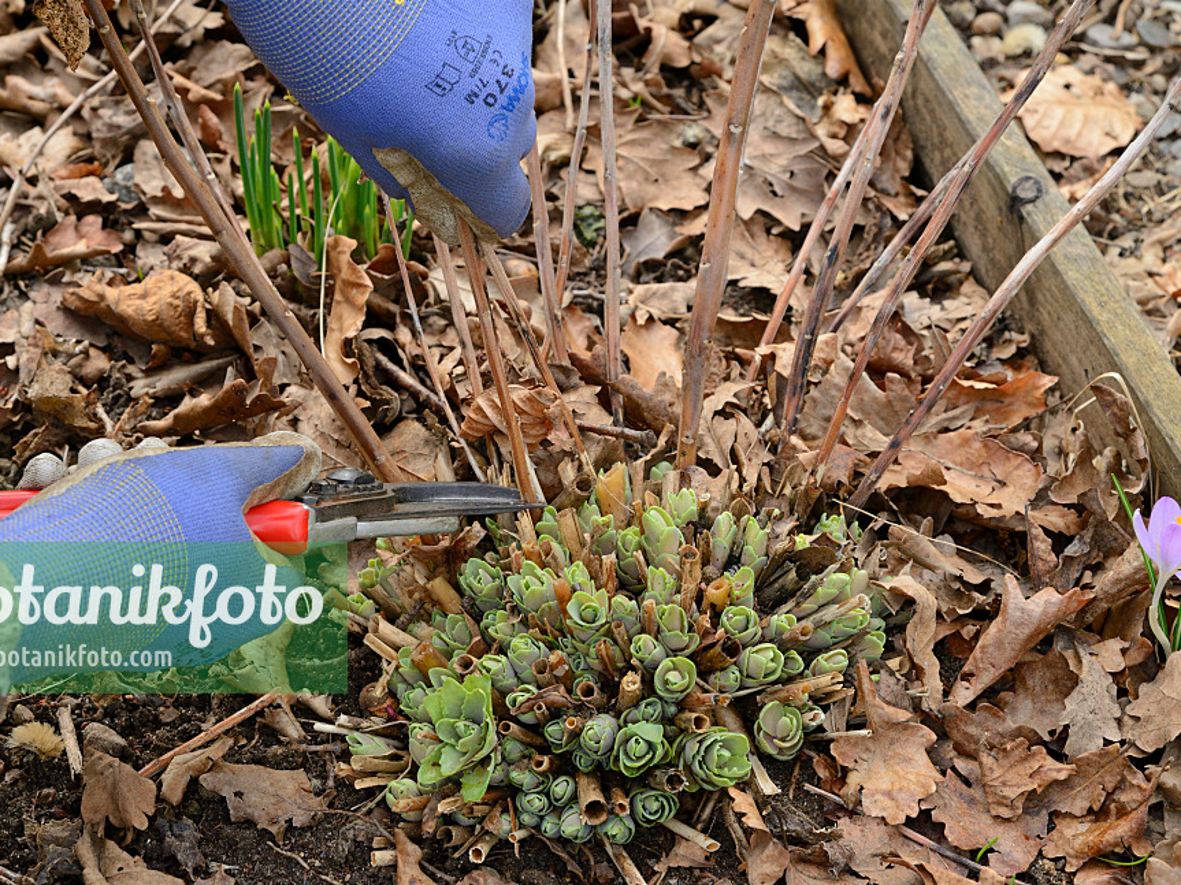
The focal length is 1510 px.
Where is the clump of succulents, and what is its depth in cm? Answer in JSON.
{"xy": [627, 661], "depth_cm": 52.7}
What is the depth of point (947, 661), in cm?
57.3
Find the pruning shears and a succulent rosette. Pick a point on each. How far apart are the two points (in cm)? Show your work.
Pruning shears: at (286, 519), depth ~ 47.9 cm
Succulent rosette: at (460, 735), depth ~ 50.3 cm
Difference across the image ~ 9.2 cm
Depth difference = 50.3 - 47.9 = 2.4 cm
Straight-line distance = sqrt(difference across the image**2 + depth difference**2) = sqrt(9.2**2 + 2.4**2) = 9.5 cm
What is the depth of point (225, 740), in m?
0.539
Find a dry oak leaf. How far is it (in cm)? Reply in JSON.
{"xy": [152, 309], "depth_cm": 64.3}
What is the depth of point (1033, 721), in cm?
54.7
